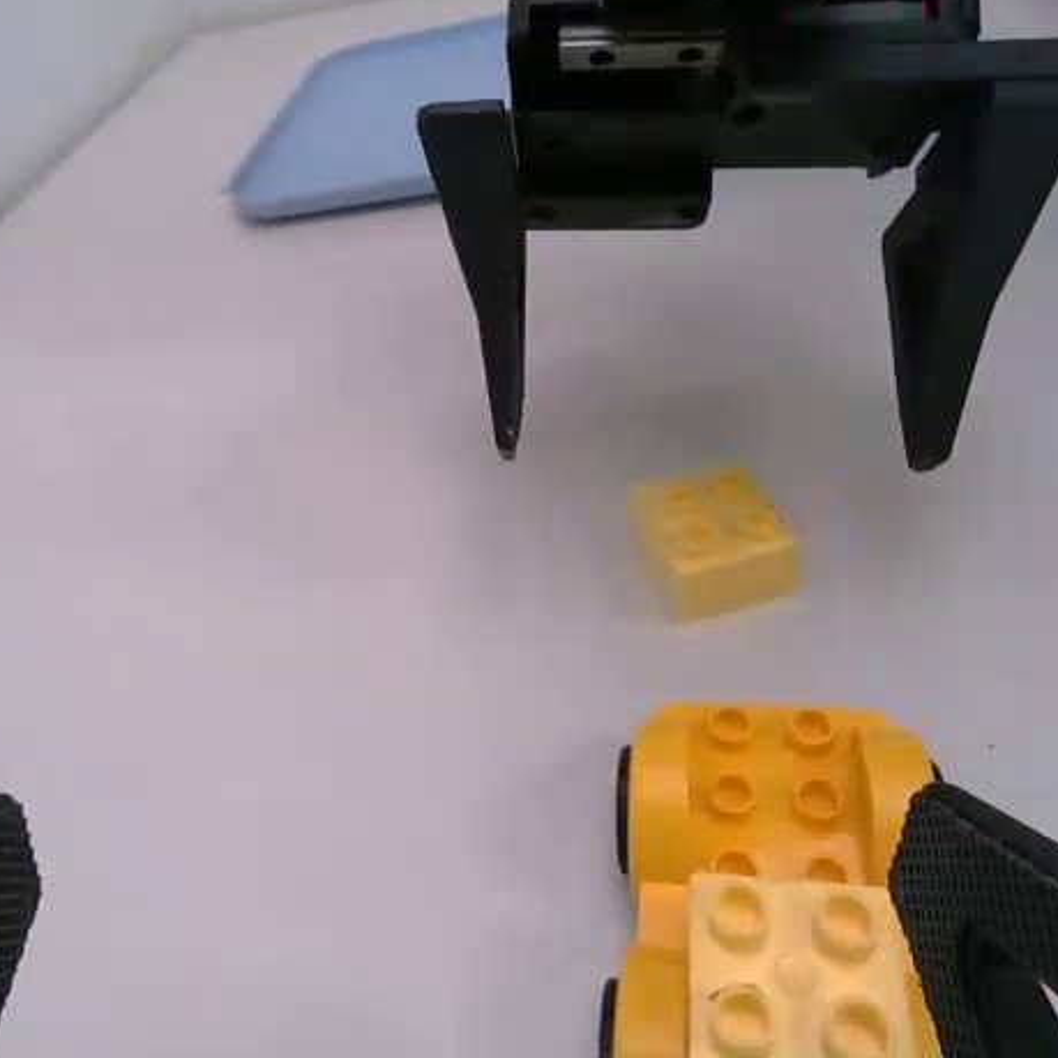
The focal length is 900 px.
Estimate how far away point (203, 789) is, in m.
0.23
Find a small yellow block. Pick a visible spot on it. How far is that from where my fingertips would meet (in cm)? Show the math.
Where the fingertips would meet: at (466, 840), depth ≈ 9.5 cm
Small yellow block: at (715, 540), depth ≈ 23.3 cm
Ahead = object depth - fingertip depth = 23.3 - 9.5 = 13.8 cm
Right of the fingertips ≈ 6.5 cm
Down from the fingertips ≈ -2.7 cm
Straight-line distance = √(ahead² + right² + down²) = √(13.8² + 6.5² + (-2.7)²) = 15.5 cm
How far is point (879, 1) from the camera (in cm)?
18.7
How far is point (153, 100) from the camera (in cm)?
71.4
